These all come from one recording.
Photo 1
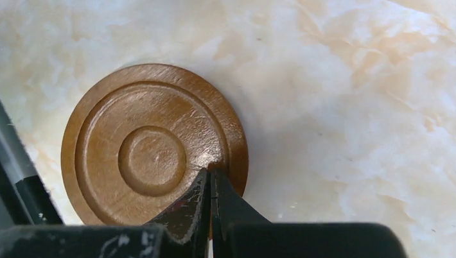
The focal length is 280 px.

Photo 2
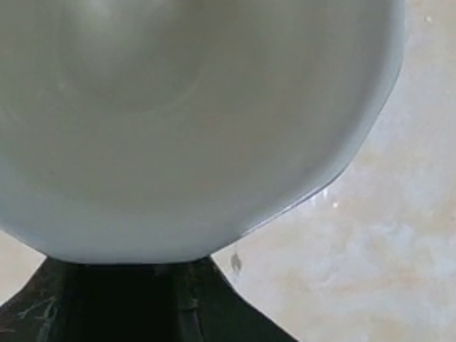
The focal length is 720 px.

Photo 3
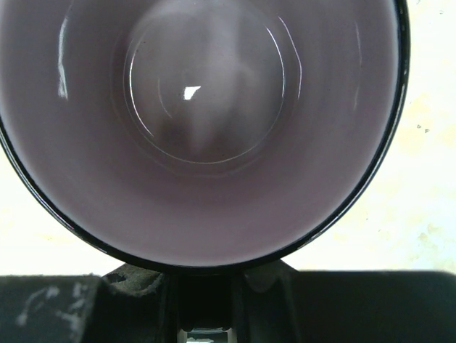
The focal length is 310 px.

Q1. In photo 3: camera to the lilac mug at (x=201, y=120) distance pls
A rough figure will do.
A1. 15cm

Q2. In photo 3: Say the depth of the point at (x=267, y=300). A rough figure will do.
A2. 4cm

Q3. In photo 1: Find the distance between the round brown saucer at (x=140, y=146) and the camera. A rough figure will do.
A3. 16cm

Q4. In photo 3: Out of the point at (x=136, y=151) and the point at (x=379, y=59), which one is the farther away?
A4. the point at (x=136, y=151)

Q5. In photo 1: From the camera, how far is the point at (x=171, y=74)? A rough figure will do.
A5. 16cm

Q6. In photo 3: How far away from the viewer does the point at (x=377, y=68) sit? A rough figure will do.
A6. 8cm

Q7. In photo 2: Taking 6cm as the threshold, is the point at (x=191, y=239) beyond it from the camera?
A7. yes

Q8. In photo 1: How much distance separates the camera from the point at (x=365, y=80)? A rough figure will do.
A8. 15cm

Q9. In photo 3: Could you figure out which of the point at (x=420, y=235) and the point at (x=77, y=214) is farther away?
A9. the point at (x=420, y=235)

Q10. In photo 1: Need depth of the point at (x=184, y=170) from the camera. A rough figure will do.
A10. 16cm

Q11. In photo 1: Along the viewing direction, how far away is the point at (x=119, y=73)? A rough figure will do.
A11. 16cm

